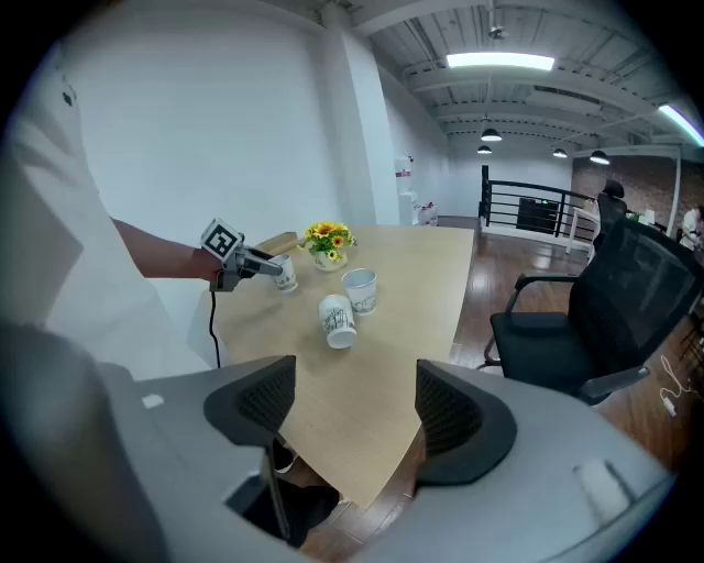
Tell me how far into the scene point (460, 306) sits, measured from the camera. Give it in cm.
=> about 33.0 cm
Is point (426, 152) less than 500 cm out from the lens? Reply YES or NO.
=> YES
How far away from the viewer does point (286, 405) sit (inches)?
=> about 3.0 in
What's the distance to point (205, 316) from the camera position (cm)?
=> about 47.1 cm
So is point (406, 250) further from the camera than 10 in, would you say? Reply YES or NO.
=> YES
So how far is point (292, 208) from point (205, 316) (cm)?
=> about 80.9 cm
